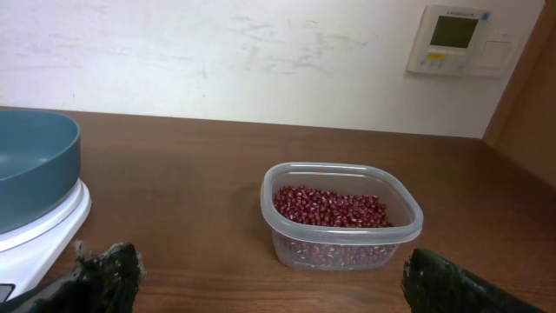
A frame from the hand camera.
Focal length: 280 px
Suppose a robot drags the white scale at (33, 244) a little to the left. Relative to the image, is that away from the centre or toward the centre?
away from the centre
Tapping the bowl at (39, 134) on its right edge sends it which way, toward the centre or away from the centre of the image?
away from the centre
